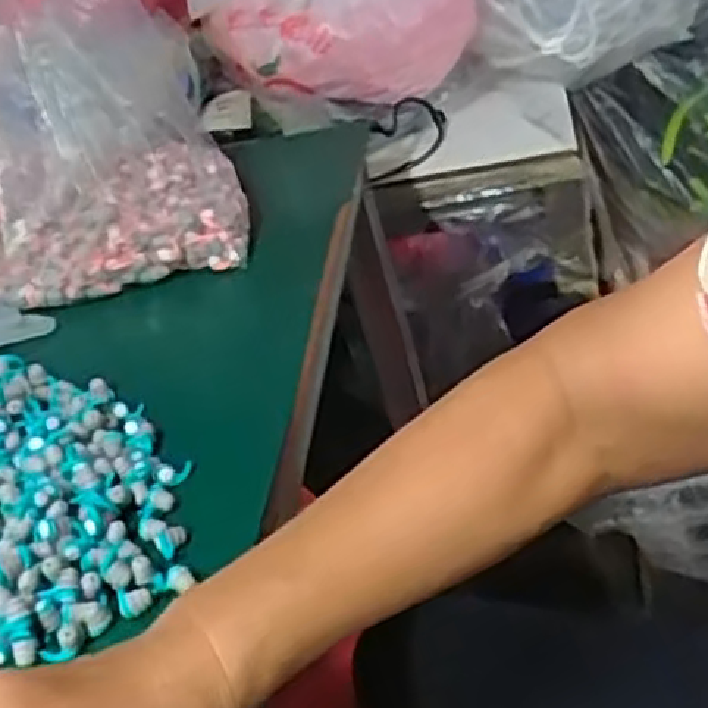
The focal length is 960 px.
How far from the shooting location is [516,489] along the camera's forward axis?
1.263 feet

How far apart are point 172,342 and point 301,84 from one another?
0.999ft

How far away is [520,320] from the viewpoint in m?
1.683

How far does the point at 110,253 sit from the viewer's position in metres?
0.680

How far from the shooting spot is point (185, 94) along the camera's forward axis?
887 millimetres

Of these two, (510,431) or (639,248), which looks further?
(639,248)

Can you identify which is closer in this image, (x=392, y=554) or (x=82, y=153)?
(x=392, y=554)

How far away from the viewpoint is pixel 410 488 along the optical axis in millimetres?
384

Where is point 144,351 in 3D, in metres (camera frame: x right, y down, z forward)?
(-0.157, -0.002, 0.727)

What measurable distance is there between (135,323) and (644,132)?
54.5cm

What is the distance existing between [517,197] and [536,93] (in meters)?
0.163

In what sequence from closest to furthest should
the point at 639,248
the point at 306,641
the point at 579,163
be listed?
the point at 306,641 → the point at 579,163 → the point at 639,248

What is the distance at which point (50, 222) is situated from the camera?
0.700m

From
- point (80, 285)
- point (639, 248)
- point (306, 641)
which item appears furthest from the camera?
point (639, 248)

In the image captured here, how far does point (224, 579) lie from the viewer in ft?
1.222

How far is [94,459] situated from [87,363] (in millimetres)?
211

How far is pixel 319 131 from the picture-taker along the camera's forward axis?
0.866 metres

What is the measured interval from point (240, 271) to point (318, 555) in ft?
1.160

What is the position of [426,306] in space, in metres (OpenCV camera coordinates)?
(0.075, -0.049, 0.982)

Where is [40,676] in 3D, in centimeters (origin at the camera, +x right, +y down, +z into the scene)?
(-10.3, 10.6, 32.6)

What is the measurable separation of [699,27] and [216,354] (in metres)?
0.537

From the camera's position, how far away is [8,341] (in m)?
0.654

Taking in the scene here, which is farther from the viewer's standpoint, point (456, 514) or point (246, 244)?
point (246, 244)
